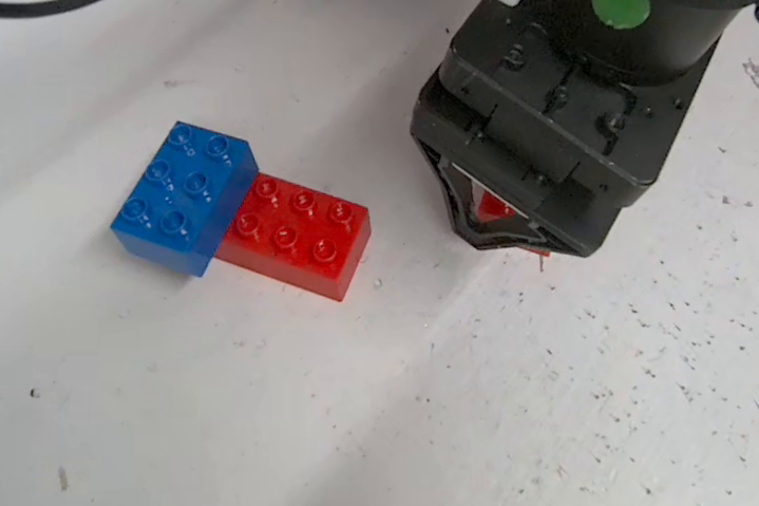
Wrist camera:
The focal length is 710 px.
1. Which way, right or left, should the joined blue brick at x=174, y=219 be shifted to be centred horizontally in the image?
right
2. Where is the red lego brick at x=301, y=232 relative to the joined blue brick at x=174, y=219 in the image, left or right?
right
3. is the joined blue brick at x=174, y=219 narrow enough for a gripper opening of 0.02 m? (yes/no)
No.
